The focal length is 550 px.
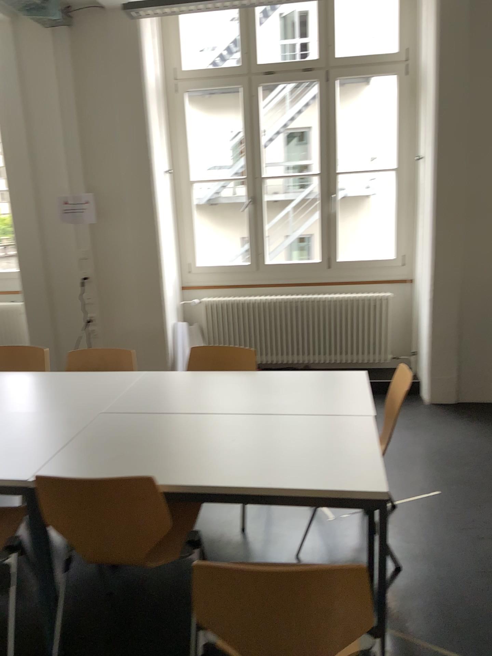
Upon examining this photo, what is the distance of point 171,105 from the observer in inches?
178

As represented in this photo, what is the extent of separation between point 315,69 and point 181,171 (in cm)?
137

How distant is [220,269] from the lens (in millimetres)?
4875

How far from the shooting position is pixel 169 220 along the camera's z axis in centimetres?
455

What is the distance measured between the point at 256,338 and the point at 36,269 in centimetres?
193

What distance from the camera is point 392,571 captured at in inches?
90.0

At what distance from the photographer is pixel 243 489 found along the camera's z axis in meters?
1.74

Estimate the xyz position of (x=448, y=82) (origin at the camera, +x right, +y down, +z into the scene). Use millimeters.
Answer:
(1410, -1654, 3777)

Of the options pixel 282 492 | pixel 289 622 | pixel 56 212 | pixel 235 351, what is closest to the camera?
pixel 289 622

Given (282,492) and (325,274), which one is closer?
(282,492)

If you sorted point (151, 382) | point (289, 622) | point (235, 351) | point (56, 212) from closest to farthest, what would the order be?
point (289, 622) < point (151, 382) < point (235, 351) < point (56, 212)

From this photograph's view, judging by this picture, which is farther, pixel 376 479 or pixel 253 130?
pixel 253 130

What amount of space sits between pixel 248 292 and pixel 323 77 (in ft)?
6.10

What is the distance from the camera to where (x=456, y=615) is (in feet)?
6.96

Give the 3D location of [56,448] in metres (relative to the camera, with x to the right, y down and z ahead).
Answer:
(-0.72, 0.49, 2.07)

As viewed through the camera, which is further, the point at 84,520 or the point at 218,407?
the point at 218,407

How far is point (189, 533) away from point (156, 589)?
22.1 inches

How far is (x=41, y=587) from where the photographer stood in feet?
7.55

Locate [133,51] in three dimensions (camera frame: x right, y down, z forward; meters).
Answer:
(-0.82, -1.99, 4.02)

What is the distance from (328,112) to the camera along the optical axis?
4461 millimetres

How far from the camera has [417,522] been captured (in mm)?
2721

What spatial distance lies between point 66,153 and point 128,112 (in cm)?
59

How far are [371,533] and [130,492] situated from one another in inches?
29.4
